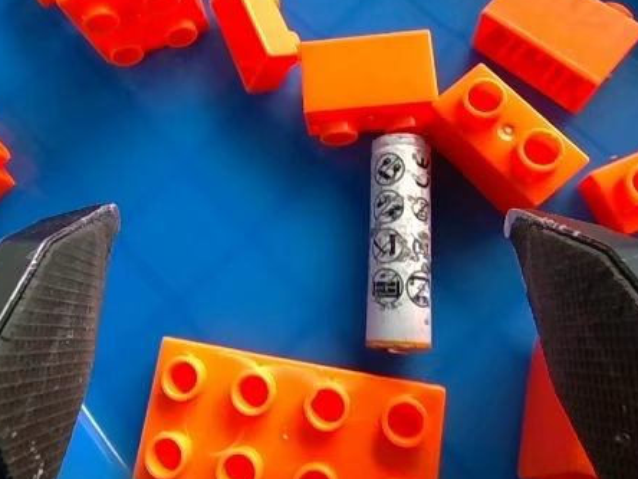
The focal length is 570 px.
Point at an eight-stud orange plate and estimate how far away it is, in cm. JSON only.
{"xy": [290, 427], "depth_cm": 11.5}
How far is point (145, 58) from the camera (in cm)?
15.9
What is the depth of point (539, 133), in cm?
11.5
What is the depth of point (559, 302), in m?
0.08
